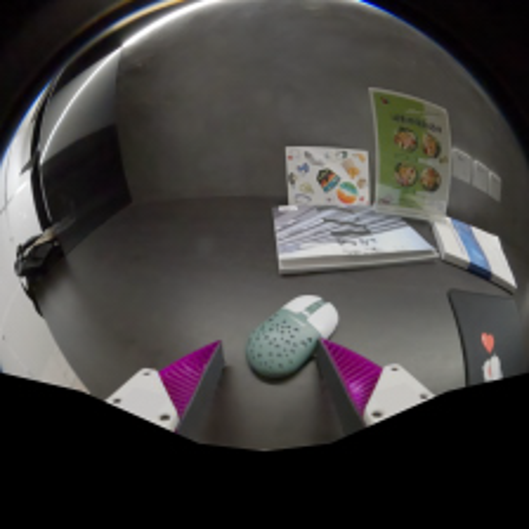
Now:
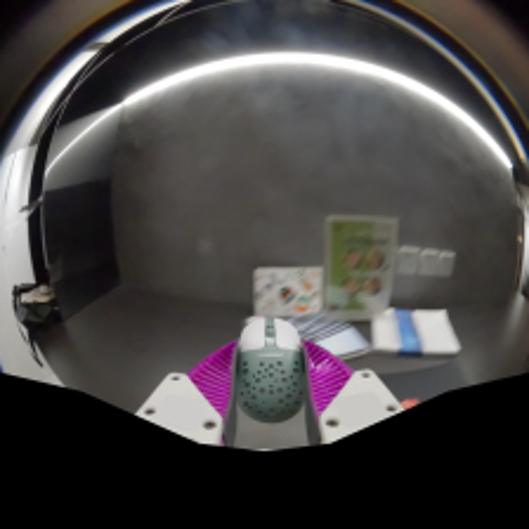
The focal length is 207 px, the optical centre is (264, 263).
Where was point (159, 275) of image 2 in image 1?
[172, 179]
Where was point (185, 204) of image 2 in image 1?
[196, 95]
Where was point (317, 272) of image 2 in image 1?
[362, 156]
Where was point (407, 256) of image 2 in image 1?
[461, 159]
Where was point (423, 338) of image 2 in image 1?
[488, 259]
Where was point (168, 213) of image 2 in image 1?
[178, 110]
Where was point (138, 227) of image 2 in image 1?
[146, 135]
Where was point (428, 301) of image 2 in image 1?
[481, 221]
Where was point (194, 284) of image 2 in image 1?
[212, 181]
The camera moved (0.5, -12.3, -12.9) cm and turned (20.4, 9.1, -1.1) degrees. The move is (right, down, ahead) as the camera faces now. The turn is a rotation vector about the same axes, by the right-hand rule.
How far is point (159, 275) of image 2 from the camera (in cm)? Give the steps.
In image 1: (172, 179)
Lens distortion: too large to triangulate
Depth by eye ~ 76.9 cm
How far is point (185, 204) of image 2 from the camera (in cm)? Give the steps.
In image 1: (196, 95)
Lens distortion: too large to triangulate
Depth by eye ~ 67.6 cm
